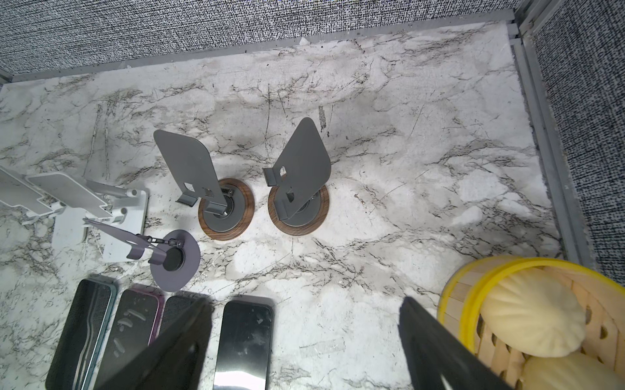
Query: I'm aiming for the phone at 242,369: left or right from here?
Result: Left
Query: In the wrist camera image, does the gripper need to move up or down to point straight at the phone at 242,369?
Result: Down
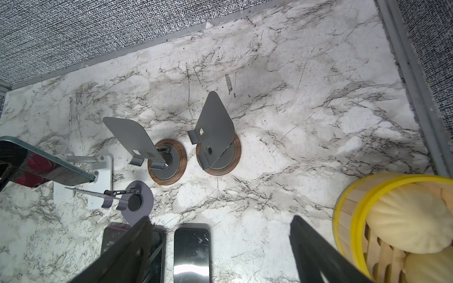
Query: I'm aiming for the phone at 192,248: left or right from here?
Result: Left
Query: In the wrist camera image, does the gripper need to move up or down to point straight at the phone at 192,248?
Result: Down
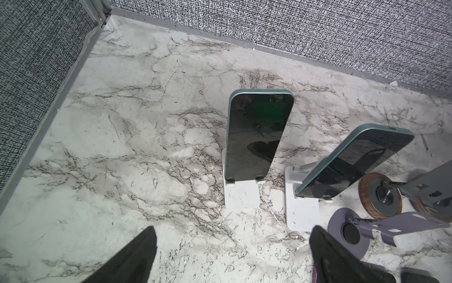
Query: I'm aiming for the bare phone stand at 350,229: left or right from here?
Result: Right
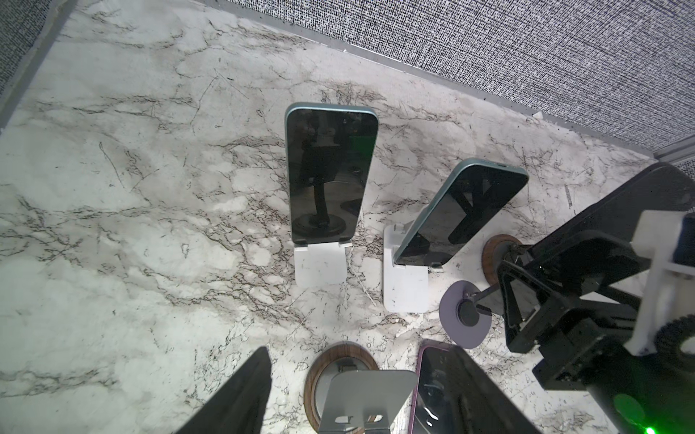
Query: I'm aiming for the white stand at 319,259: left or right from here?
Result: Left
